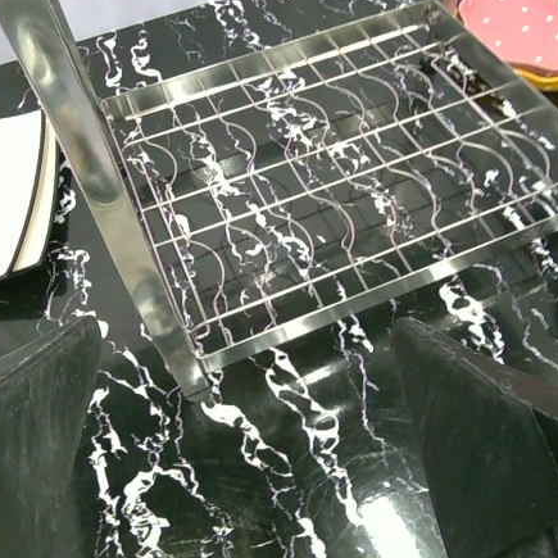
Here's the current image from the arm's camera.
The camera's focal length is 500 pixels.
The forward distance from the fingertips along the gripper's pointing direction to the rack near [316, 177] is 0.31 metres.
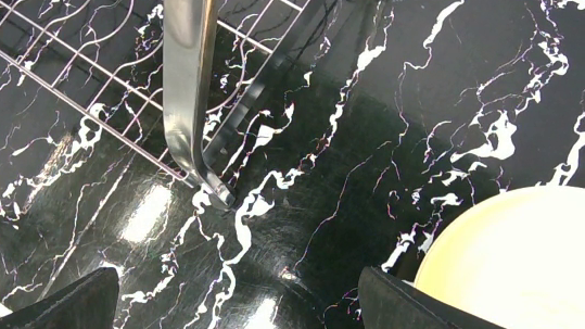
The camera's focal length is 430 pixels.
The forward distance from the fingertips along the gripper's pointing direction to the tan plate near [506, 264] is 0.10 metres.
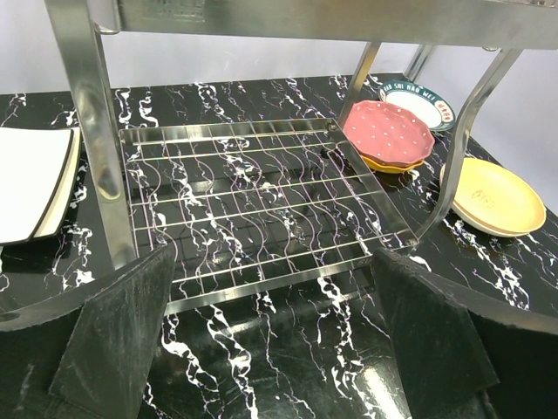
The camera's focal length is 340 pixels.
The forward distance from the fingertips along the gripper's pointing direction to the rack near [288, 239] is 0.23 metres.
